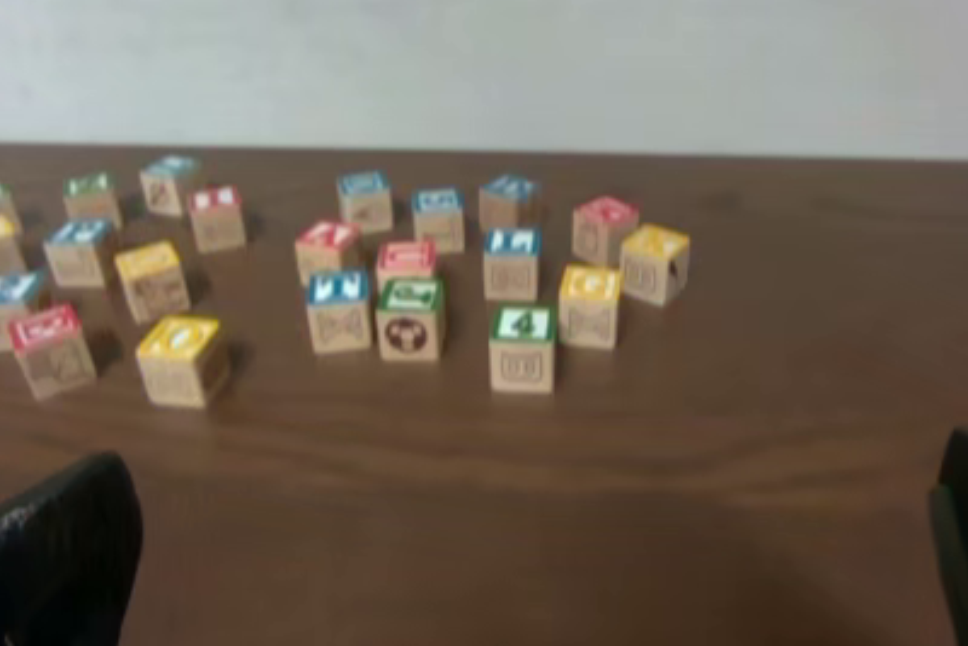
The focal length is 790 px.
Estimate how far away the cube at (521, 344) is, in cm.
37.6
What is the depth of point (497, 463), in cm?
34.0
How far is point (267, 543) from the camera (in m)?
0.30
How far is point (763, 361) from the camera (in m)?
0.40
